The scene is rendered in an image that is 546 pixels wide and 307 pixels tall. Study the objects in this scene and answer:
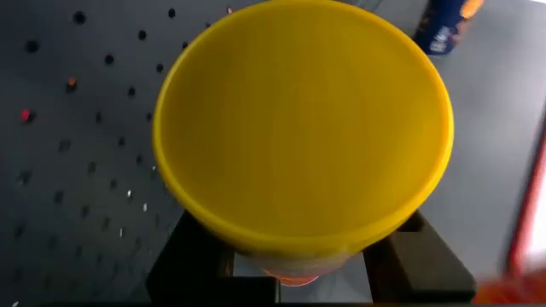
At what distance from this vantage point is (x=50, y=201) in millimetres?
168

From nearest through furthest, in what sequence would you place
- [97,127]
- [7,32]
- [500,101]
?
1. [7,32]
2. [97,127]
3. [500,101]

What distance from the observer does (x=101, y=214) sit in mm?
204

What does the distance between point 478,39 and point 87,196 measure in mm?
548

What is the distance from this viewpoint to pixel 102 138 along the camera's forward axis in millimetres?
178

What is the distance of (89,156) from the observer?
17.6 centimetres

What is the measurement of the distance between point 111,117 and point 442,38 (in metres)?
0.422

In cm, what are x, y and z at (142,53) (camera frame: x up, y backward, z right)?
(6.7, -17.4, -8.3)

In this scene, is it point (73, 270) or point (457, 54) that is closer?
point (73, 270)

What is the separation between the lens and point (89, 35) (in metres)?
0.146

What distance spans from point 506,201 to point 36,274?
1.327ft

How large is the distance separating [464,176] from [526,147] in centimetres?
8.5

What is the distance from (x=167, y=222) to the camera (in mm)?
269

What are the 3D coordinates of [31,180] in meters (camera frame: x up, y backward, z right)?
(-0.012, -0.155, -0.136)

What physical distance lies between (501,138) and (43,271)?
45.2cm

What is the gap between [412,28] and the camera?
44.3 cm

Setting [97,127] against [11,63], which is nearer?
[11,63]

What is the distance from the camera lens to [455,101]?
361 millimetres

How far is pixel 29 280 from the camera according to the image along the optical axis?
0.587 ft

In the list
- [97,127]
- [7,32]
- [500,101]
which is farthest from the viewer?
[500,101]

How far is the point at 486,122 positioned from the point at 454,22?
139 mm

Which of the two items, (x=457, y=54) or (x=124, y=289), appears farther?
(x=457, y=54)

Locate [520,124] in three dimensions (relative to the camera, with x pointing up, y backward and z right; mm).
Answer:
(41, -327, 295)
